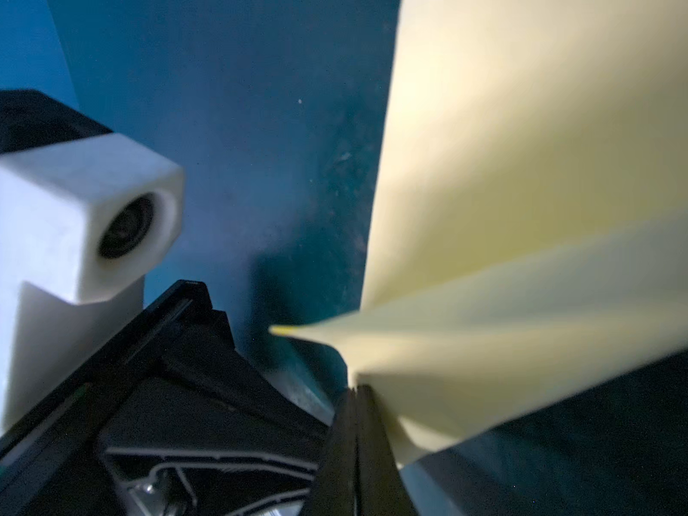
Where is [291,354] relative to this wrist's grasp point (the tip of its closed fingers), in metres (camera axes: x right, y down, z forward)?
(-0.025, -0.003, 0.042)

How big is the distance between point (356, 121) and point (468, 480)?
0.315 ft

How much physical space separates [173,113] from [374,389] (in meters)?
0.177

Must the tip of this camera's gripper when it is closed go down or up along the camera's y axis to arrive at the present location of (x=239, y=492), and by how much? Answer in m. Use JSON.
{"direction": "down", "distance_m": 0.035}

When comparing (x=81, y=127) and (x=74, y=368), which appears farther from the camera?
(x=74, y=368)

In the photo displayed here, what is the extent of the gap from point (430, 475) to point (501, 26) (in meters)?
0.110

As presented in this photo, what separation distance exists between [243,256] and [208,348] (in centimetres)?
5.0

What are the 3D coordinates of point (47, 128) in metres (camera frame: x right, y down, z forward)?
(-0.067, -0.027, 0.064)

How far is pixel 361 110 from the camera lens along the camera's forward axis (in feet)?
0.226

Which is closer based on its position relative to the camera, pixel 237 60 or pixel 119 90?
pixel 237 60

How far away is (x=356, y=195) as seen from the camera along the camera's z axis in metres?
0.081

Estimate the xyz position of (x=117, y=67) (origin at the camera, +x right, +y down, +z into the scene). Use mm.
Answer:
(-194, -153, 241)

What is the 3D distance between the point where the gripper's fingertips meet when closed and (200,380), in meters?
0.050

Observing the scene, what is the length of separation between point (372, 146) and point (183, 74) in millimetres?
129

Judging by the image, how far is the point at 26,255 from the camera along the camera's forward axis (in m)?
0.064

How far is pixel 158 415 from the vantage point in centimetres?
9.2

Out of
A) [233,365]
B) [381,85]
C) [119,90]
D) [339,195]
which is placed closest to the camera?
[381,85]

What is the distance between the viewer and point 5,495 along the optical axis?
76 millimetres

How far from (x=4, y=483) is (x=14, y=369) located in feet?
0.083

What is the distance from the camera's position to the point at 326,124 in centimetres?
8.0

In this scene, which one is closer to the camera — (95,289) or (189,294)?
(95,289)

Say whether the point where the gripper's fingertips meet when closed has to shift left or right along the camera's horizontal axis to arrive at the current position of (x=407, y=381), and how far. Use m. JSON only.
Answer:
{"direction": "right", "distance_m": 0.018}

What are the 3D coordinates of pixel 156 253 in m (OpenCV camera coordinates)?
(-0.056, -0.002, 0.087)

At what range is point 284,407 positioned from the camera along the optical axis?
0.345ft

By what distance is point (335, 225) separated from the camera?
0.298 feet

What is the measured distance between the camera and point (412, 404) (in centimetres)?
8.6

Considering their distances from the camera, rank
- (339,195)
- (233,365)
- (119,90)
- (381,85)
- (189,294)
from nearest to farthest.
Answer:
1. (381,85)
2. (339,195)
3. (233,365)
4. (189,294)
5. (119,90)
